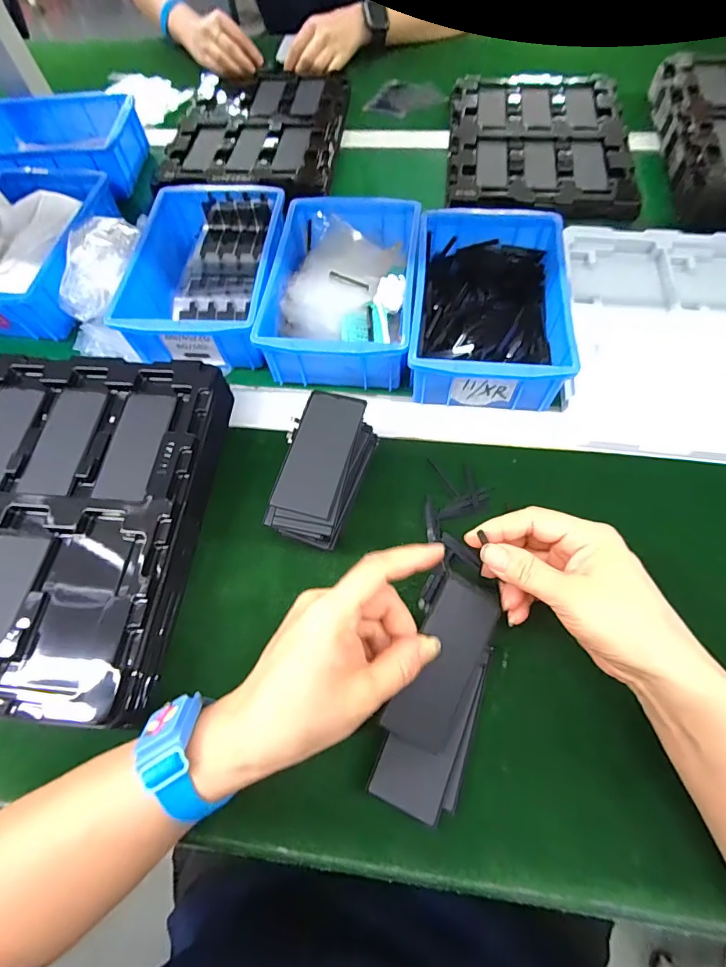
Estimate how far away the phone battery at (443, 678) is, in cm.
27.4
